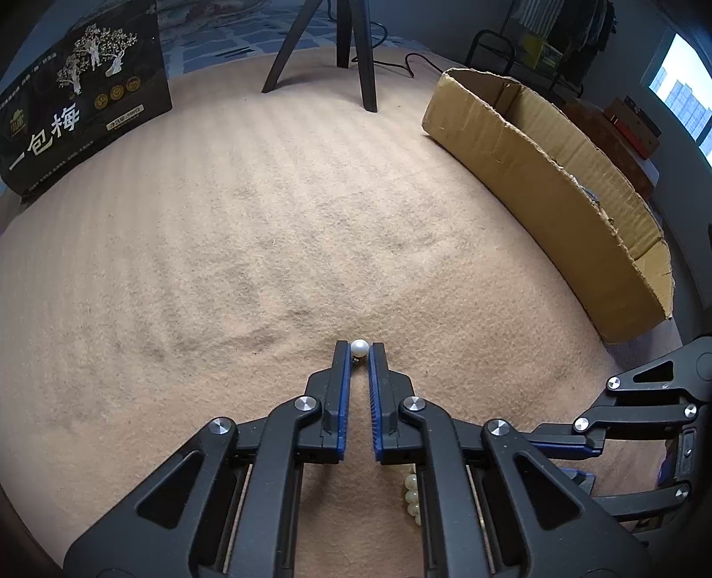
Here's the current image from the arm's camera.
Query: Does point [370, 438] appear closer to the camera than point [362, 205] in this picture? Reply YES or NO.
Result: YES
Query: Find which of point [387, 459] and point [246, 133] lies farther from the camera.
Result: point [246, 133]
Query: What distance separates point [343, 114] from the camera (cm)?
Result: 21.9 centimetres
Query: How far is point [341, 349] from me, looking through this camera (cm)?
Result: 11.2 centimetres
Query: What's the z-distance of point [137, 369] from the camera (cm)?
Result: 10.0 centimetres
